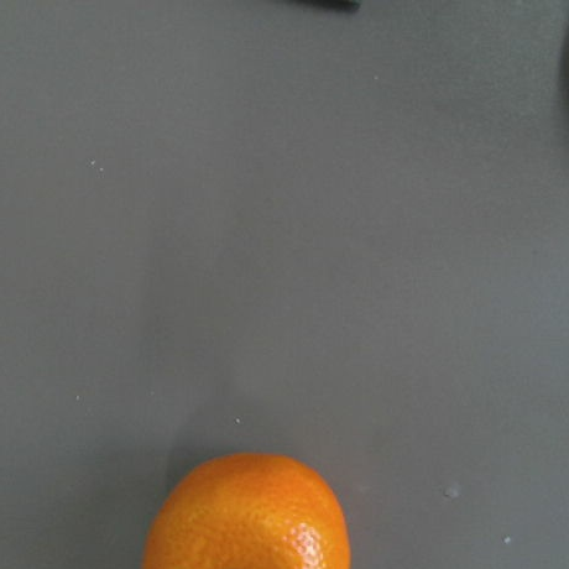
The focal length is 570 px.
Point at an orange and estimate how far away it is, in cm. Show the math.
Position in the image: (254, 525)
Edges: (154, 523), (344, 523)
Size in pixels = 344 - 154 = 190 px
True size ≈ 6.6 cm
Distance = focal length × true size / size in pixels = 570 × 6.6 / 190 = 19.8 cm
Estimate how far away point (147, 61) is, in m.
0.25
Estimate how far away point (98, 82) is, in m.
0.25
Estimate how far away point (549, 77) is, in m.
0.23
